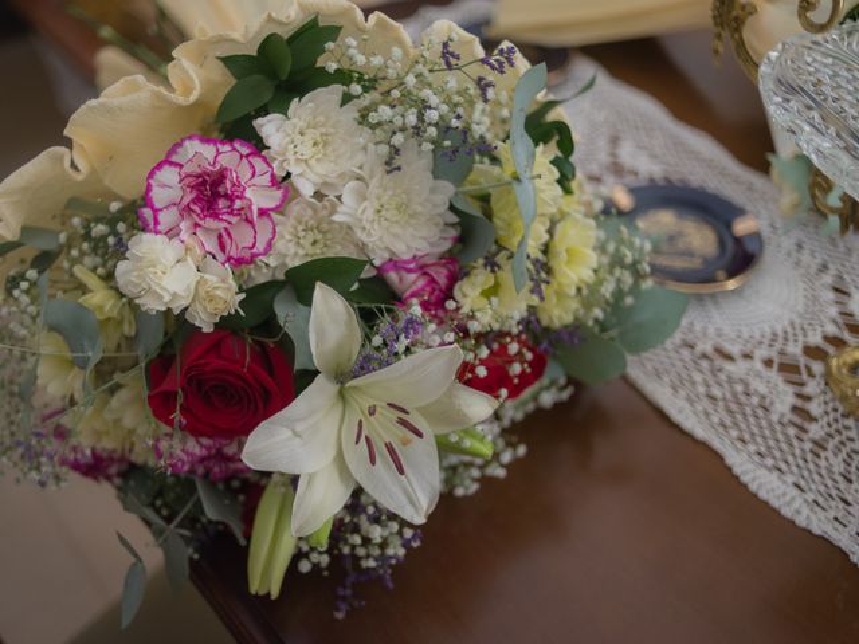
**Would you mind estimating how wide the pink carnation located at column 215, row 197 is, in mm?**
58 mm

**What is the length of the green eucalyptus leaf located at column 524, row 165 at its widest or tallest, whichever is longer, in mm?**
100 mm

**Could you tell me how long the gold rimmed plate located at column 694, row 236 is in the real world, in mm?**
94 mm

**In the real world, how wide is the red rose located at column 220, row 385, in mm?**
65 mm

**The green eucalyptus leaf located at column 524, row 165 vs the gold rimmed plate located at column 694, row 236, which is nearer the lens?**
the green eucalyptus leaf

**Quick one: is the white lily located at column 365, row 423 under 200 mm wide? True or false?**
true

